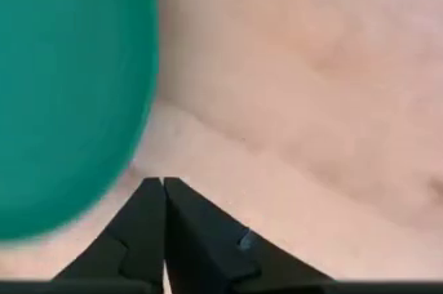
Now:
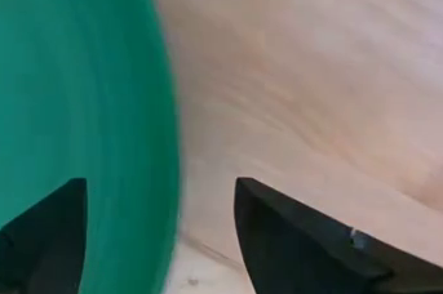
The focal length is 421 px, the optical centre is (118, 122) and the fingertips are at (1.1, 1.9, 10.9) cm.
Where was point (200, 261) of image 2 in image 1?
[186, 119]
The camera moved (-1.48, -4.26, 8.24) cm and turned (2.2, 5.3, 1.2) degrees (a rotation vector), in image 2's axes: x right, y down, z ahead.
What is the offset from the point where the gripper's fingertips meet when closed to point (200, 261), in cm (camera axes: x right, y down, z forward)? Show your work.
In image 1: (186, 119)
Lens distortion: small
With the camera's turn undone = (186, 119) rotated by (-2.2, -5.3, -1.2) degrees = (147, 134)
Disparity in y = 134 - 261 = -127 px
Pixels from centre = 134 - 122 = 12 px
Depth = (focal length * move down - pixels from centre * move ahead) / disparity = (421 * (-4.26) - 12 * 8.24) / (-127) = (-1793.46 - 98.88) / (-127) = -1892.34 / (-127) = 14.9 cm
Right of the camera = (x - centre x) * depth / focal length = (200 - 118) * 14.9 / 421 = 2.9 cm
Down from the camera = (y - centre y) * depth / focal length = (261 - 122) * 14.9 / 421 = 4.9 cm
From the fingertips = (right, down, depth) - fingertips = (2.9, 4.9, 14.9) - (1.1, 1.9, 10.9) = (1.8, 3.0, 4.0) cm
Between the fingers? no
